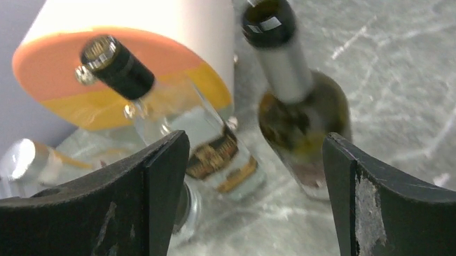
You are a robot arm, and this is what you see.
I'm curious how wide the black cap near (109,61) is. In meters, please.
A grasp on the black cap near (109,61) requires a jaw opening of about 0.027 metres.

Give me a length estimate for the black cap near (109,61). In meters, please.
The actual length of the black cap near (109,61) is close to 0.051 metres.

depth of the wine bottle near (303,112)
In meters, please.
The distance from the camera to the wine bottle near (303,112) is 0.214 metres.

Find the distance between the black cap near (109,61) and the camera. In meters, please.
Along the camera's viewing axis, the black cap near (109,61) is 0.199 metres out.

